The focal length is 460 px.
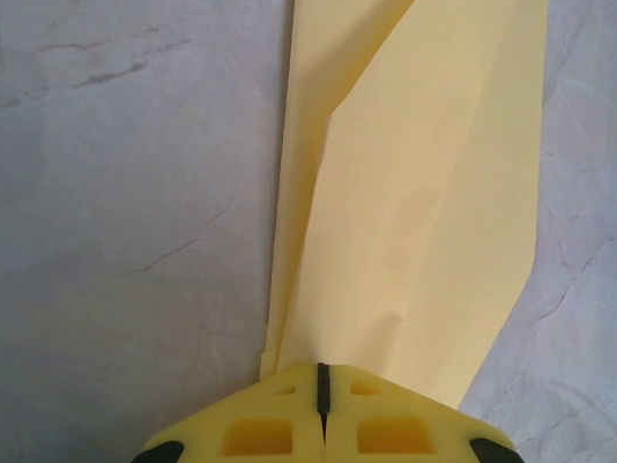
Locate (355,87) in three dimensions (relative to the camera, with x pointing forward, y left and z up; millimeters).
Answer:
(87, -9, 28)

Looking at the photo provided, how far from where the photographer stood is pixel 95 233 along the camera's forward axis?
0.064 metres

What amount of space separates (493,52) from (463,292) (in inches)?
2.57

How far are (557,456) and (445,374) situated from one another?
0.119m

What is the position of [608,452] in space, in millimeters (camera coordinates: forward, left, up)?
(254, -170, -125)

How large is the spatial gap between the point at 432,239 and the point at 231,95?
0.063m

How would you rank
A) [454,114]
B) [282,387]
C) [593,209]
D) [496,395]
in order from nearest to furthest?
[282,387], [454,114], [496,395], [593,209]

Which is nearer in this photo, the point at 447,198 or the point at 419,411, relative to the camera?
the point at 419,411

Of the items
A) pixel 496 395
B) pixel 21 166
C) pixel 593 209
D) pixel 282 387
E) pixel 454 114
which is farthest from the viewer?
pixel 593 209

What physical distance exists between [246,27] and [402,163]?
0.146ft

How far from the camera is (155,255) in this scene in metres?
0.070

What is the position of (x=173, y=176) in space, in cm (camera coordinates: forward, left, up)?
(6.9, 2.0, 0.8)

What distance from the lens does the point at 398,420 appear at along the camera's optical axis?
0.230ft

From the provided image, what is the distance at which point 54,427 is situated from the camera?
2.57 inches

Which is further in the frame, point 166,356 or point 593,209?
point 593,209

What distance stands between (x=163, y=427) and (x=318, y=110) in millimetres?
61

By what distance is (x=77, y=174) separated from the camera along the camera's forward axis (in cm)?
6.1

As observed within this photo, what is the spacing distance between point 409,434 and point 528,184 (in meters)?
0.101

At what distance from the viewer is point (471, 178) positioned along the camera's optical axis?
0.392ft

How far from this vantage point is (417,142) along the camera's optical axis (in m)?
0.102

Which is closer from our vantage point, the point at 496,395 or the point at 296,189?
the point at 296,189

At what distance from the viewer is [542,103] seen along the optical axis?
13.8cm

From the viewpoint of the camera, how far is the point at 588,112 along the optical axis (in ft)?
0.533
